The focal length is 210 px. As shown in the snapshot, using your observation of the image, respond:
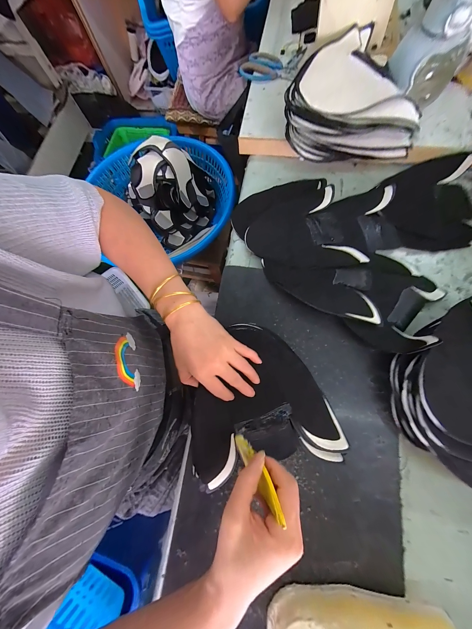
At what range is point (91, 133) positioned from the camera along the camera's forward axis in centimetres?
146.8

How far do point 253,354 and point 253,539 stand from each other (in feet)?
0.607

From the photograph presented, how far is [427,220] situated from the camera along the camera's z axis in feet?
1.390

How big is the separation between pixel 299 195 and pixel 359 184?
0.468ft

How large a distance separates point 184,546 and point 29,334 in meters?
0.333

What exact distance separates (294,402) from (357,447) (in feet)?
0.361

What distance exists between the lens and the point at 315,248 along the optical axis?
398 mm

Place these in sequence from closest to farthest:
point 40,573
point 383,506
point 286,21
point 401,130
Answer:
point 40,573, point 383,506, point 401,130, point 286,21

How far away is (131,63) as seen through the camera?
1675mm

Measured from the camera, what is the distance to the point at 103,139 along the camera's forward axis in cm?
150.9

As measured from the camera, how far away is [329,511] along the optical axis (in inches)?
11.07

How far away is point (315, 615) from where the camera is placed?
9.02 inches

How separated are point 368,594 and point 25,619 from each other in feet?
1.128

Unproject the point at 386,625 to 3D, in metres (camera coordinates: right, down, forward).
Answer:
(0.158, 0.327, 0.218)

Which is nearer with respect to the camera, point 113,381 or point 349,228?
point 113,381

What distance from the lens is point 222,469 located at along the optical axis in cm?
28.9

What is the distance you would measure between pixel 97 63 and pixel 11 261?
7.472ft

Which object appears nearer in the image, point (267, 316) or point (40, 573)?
point (40, 573)

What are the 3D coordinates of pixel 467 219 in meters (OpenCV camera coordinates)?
(0.477, -0.196, 0.428)

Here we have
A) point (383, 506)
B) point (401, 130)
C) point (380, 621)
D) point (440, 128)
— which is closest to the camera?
point (380, 621)

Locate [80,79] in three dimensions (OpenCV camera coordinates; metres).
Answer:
(-1.111, -1.682, 1.487)

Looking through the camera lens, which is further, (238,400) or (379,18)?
(379,18)

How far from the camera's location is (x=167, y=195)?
0.686 metres
